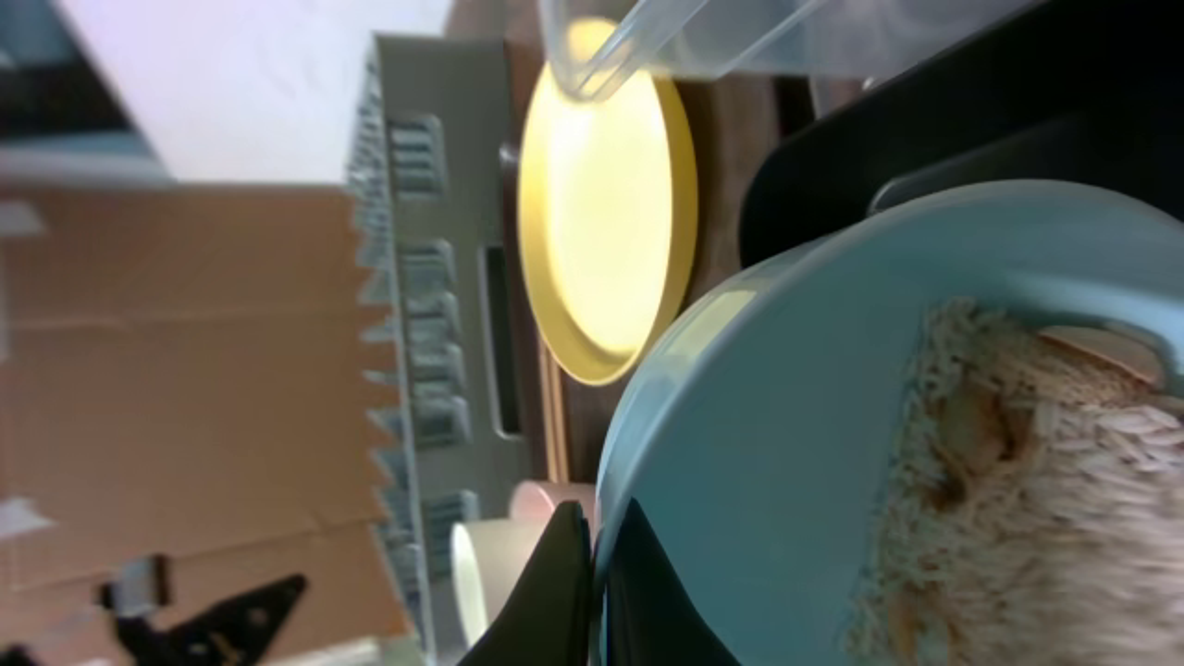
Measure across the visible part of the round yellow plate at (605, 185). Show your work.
Actual size: about 14.6 cm
Edges: (607, 100), (607, 382)
Apparent size = 382 - 100 = 282 px
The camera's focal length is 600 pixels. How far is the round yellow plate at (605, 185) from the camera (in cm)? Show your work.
Depth = focal length * actual size / apparent size = 600 * 14.6 / 282 = 31.1 cm
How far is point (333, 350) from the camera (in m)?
0.990
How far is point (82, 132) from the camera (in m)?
0.809
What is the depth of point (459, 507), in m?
0.446
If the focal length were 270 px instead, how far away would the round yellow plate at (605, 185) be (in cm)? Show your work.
Depth = focal length * actual size / apparent size = 270 * 14.6 / 282 = 14.0 cm
